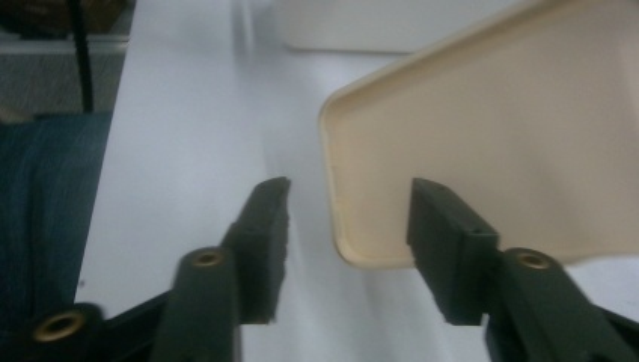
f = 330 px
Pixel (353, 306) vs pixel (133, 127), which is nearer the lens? Pixel (353, 306).
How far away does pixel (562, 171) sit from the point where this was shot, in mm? 118mm.
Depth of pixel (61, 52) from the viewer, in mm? 1041mm.
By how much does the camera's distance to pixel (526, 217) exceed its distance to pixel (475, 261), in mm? 28mm.
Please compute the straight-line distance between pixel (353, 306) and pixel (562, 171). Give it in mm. 116mm.
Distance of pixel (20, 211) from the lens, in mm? 218mm.
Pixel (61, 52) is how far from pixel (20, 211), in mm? 1122mm.
